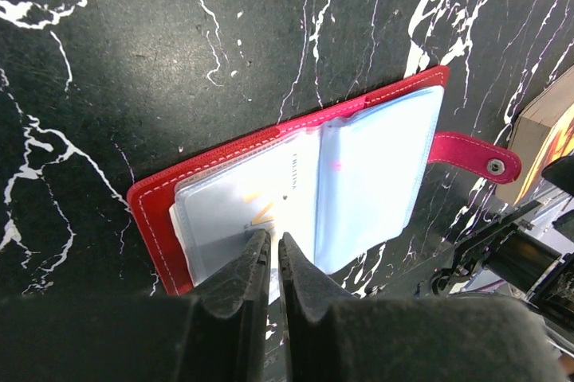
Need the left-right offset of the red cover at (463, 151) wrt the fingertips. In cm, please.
Around 10.8 cm to the right.
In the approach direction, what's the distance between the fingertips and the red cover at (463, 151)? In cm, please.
6.1 cm.
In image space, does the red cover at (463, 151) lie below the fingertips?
No.
